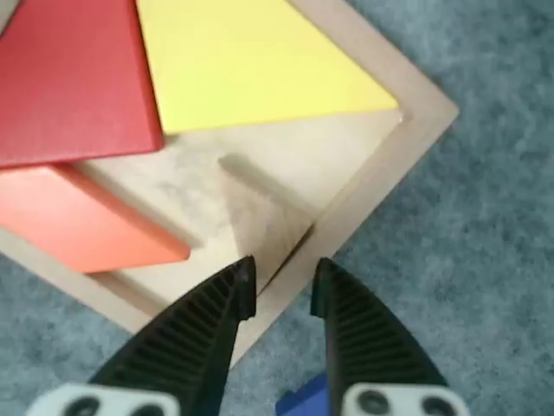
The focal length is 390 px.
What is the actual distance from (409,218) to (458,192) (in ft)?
0.059

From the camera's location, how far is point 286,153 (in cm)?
12.2

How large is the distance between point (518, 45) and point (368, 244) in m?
0.076

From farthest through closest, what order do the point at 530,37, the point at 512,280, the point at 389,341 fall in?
the point at 512,280, the point at 530,37, the point at 389,341

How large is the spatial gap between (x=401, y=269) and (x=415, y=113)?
0.178 ft

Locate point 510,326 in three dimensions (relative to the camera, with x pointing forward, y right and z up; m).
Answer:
(0.145, 0.083, -0.044)

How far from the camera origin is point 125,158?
11.9 cm

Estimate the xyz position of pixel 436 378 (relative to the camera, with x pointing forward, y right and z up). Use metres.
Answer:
(0.081, 0.031, -0.035)

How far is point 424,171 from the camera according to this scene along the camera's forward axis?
127 millimetres

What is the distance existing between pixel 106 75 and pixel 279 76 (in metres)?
0.046

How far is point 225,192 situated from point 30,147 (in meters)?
0.056

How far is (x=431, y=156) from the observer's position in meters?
0.126

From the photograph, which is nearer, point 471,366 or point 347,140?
point 347,140

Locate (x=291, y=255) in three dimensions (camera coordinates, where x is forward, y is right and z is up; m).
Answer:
(0.129, 0.002, -0.016)

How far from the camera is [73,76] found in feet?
0.344

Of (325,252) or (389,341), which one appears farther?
(325,252)

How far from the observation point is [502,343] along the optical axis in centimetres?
14.7

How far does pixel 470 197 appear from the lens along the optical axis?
130 millimetres

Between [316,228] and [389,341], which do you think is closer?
[389,341]

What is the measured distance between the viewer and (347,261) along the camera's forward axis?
13.6 cm

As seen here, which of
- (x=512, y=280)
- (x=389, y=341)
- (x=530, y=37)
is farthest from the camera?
(x=512, y=280)

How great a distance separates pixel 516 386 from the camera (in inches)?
6.03
